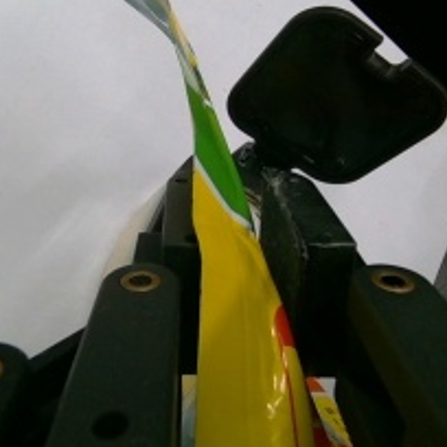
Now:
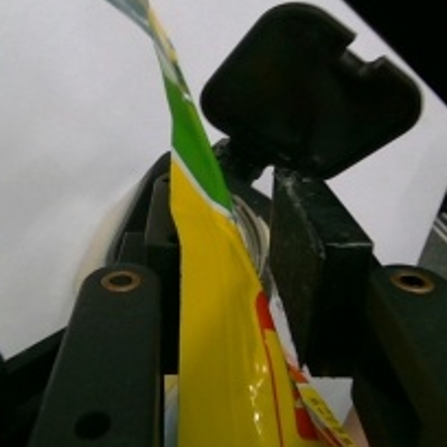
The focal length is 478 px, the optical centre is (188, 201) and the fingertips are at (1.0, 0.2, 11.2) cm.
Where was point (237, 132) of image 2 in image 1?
[263, 136]
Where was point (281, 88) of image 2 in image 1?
[307, 91]
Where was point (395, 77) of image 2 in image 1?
[422, 78]
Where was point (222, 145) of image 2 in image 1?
[247, 148]
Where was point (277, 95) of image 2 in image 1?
[303, 98]
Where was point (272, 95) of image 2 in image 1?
[298, 98]
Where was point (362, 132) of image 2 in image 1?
[387, 134]
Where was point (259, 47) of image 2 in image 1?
[286, 50]
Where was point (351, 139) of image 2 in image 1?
[376, 141]
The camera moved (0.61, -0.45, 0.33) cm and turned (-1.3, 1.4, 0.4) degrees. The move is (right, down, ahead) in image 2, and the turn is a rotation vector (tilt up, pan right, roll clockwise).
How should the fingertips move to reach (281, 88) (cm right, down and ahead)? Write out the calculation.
Match in image 1: (307, 91)
Lens distortion: small
Without the rotation = (307, 91) rotated by (1.3, -1.4, -0.4) degrees = (294, 79)
Disparity in x = 294 - 281 = 13 px
Pixels from centre = 294 - 188 = 106 px
Depth = (focal length × move right - pixels from centre × move ahead) / disparity = (478 × 0.61 - 106 × 0.33) / 13 = (291.58 - 34.98) / 13 = 256.6 / 13 = 19.7 cm
Right of the camera = (x - centre x) × depth / focal length = (281 - 188) × 19.7 / 478 = 3.8 cm
Down from the camera = (y - centre y) × depth / focal length = (88 - 201) × 19.7 / 478 = -4.7 cm
Offset = (right, down, depth) - fingertips = (3.8, -4.7, 19.7) - (1.0, 0.2, 11.2) = (2.8, -4.9, 8.5) cm
Between the fingers? no
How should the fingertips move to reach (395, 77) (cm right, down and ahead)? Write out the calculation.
Match in image 1: (422, 78)
Lens distortion: small
Without the rotation = (422, 78) rotated by (1.3, -1.4, -0.4) degrees = (408, 66)
Disparity in x = 408 - 395 = 13 px
Pixels from centre = 408 - 188 = 220 px
Depth = (focal length × move right - pixels from centre × move ahead) / disparity = (478 × 0.61 - 220 × 0.33) / 13 = (291.58 - 72.6) / 13 = 218.98 / 13 = 16.8 cm
Right of the camera = (x - centre x) × depth / focal length = (395 - 188) × 16.8 / 478 = 7.3 cm
Down from the camera = (y - centre y) × depth / focal length = (77 - 201) × 16.8 / 478 = -4.4 cm
Offset = (right, down, depth) - fingertips = (7.3, -4.4, 16.8) - (1.0, 0.2, 11.2) = (6.3, -4.6, 5.6) cm
Between the fingers? no
